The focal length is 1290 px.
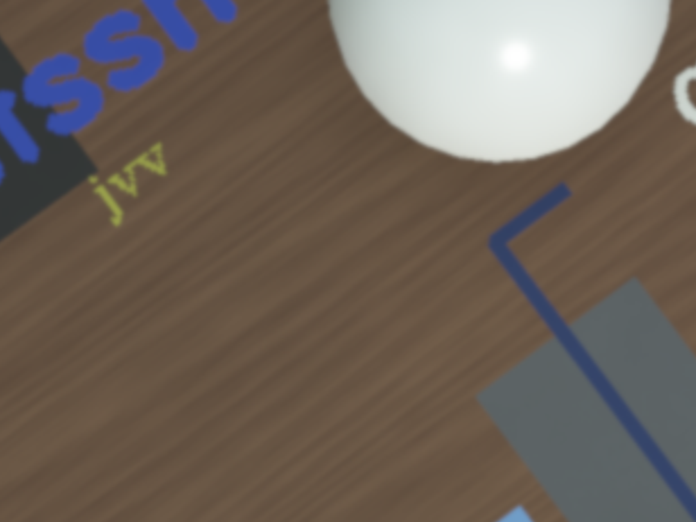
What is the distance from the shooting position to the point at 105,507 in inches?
7.13

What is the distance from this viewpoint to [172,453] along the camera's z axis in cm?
18.1

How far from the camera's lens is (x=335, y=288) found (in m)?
0.182

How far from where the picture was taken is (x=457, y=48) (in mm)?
145

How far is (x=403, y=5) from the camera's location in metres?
0.147

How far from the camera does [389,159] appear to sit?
0.602 ft

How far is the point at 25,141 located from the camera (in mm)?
188

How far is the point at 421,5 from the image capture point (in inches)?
5.72

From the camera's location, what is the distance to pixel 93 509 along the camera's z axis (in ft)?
0.595
